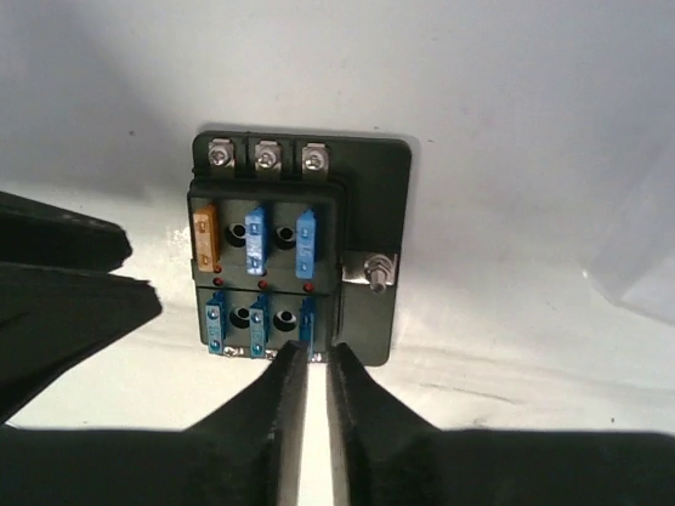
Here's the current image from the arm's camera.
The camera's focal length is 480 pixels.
How far to go forward till I'm level with the small blue fuse seen at (215,306)? Roughly 0.017 m
How far does the small blue fuse seen at (215,306) sit to either side of the jaws? Left: 0.031 m
